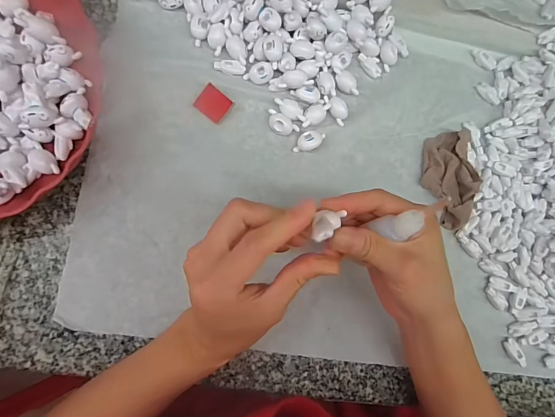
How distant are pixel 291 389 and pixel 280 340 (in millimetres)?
48

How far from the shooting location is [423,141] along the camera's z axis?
344 mm

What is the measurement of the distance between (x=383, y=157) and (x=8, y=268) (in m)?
0.36

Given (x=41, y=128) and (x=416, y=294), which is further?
(x=41, y=128)

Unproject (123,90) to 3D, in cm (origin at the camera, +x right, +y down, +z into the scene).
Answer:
(-14.4, -11.2, 33.3)

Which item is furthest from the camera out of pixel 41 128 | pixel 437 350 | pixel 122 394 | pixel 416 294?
pixel 41 128

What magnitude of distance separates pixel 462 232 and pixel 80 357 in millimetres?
378

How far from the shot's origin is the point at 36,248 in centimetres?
31.8

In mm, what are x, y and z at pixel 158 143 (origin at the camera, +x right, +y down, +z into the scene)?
(-112, -62, 333)

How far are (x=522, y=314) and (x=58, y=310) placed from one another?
0.45 meters

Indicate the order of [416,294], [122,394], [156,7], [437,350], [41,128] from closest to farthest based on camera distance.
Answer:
[416,294] < [437,350] < [122,394] < [41,128] < [156,7]

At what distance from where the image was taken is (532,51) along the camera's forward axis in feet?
1.13

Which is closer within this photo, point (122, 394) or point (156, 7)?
point (122, 394)

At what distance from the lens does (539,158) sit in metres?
0.33

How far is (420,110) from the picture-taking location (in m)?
0.34

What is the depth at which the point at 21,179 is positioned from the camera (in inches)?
11.97

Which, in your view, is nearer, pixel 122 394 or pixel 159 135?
pixel 122 394

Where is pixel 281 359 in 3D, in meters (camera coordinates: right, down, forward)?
(0.005, 0.143, 0.320)

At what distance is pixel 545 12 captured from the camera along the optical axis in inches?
13.25

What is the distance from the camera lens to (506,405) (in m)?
0.32

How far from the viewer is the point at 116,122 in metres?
0.33

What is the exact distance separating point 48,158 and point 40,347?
16.4cm

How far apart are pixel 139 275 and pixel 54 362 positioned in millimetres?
100
